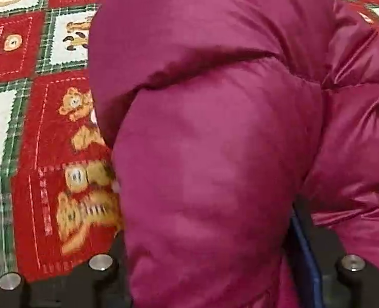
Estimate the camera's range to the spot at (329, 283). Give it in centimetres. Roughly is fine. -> 7 centimetres
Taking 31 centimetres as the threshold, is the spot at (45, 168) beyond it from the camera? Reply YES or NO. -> NO
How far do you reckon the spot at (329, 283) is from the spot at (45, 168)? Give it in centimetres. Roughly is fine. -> 16 centimetres
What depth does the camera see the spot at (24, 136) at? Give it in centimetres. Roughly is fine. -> 18 centimetres
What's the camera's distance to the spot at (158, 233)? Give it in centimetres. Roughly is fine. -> 8 centimetres
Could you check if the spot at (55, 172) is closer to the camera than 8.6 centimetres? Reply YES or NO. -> NO
